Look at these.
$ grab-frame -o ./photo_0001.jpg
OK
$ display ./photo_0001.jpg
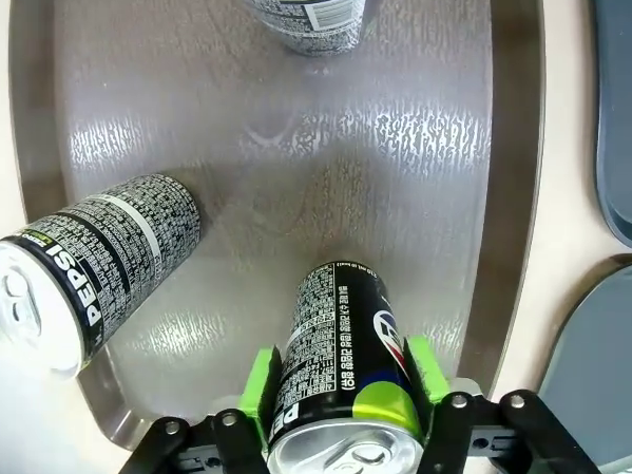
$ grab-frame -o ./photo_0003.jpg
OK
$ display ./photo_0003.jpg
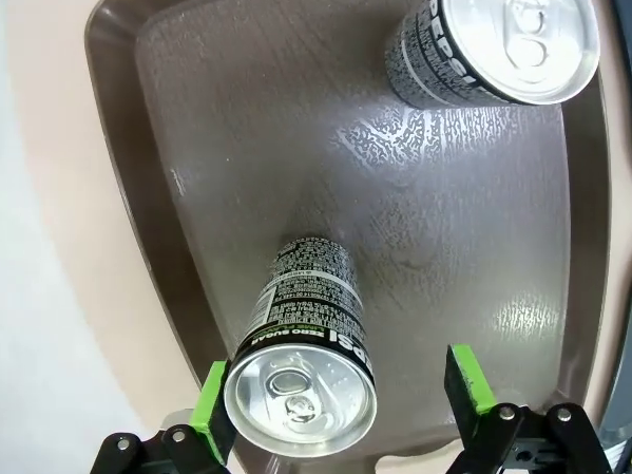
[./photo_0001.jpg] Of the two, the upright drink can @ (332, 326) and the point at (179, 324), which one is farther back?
the point at (179, 324)
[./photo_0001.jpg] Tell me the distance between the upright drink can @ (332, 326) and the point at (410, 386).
3.7 centimeters
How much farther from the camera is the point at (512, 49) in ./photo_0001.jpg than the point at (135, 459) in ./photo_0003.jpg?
8.0 centimeters
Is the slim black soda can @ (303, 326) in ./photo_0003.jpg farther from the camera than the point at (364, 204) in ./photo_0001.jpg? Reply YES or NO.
NO
